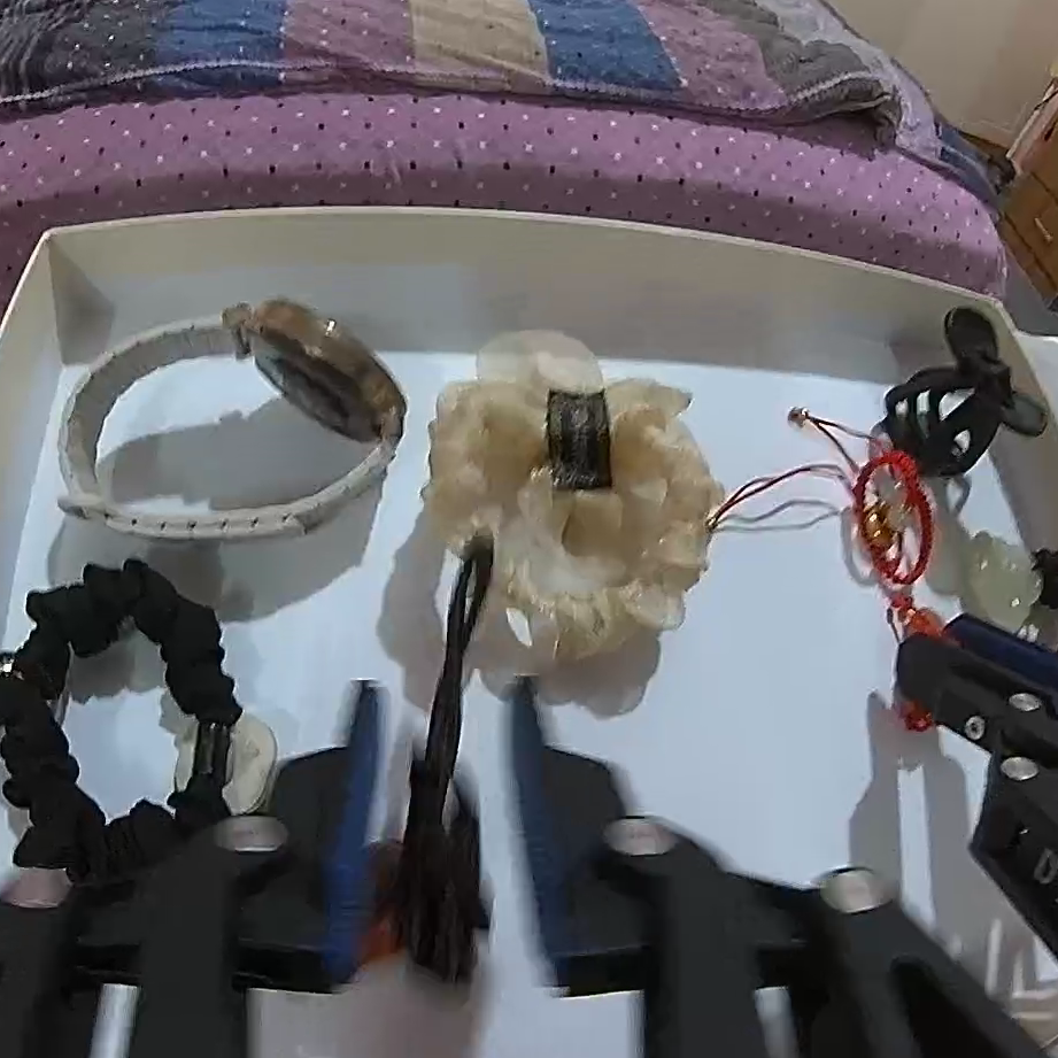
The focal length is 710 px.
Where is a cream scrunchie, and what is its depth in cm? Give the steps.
Location: (576, 512)
Edges: (428, 435), (704, 568)
Apparent size = √((704 - 428)² + (568 - 435)²) = 306 px
Physical size ≈ 6.5 cm
Depth = focal length × physical size / apparent size = 710 × 6.5 / 306 = 15.1 cm
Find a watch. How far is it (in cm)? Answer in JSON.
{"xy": [237, 450], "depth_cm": 17.5}
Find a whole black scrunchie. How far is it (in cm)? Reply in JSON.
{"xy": [109, 702], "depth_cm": 14.4}
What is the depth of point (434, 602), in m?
0.162
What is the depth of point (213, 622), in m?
0.144
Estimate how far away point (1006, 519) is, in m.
0.192
